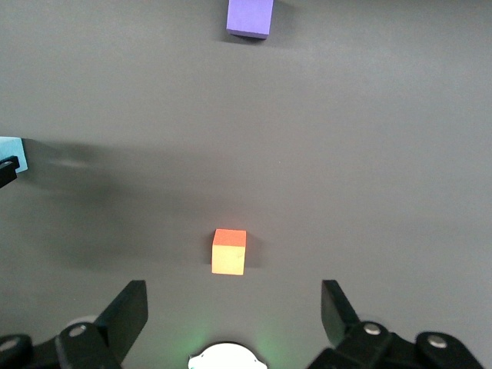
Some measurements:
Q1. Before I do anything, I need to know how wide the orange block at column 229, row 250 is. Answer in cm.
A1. 6.2 cm

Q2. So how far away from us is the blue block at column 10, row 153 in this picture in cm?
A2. 50.2 cm

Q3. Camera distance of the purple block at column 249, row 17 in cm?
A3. 41.8 cm

